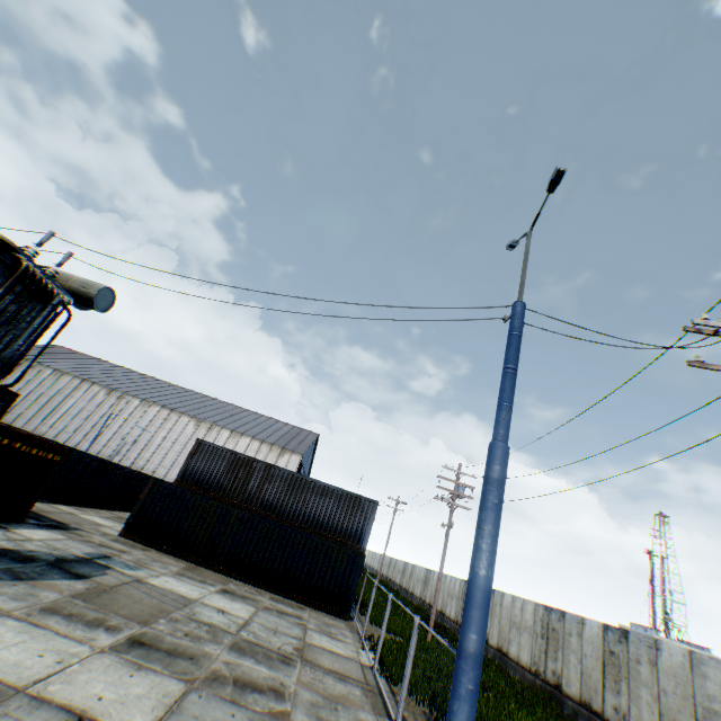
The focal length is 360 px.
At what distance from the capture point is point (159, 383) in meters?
59.2

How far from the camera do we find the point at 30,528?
13695 mm

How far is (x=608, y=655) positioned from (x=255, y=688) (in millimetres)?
13250

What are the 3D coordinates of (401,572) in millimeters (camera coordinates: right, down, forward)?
(5368, 27723, 47062)

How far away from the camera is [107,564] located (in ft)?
41.4

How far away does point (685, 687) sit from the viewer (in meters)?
10.4

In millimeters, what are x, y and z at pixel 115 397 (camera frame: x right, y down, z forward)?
(-33050, 4938, 48625)

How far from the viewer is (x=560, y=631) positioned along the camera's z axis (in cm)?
1600

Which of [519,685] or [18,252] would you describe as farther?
[519,685]

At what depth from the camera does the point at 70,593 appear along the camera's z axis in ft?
29.8

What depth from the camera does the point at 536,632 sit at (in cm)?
1750

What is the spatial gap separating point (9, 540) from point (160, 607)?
5.75 metres

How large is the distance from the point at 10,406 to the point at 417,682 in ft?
149

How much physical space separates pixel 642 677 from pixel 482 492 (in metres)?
13.2

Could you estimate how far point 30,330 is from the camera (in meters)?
8.93

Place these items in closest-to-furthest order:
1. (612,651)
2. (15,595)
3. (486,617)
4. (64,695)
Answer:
(486,617) < (64,695) < (15,595) < (612,651)

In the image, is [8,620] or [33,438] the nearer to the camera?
[8,620]

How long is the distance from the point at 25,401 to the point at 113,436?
12.7 m

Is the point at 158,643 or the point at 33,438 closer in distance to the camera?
the point at 158,643

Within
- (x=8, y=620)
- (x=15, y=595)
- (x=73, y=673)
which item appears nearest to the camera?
(x=73, y=673)

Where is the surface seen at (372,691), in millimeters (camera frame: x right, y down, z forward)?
(321, 8964, 9773)

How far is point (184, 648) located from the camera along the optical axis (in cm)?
829

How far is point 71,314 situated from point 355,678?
12.9 m
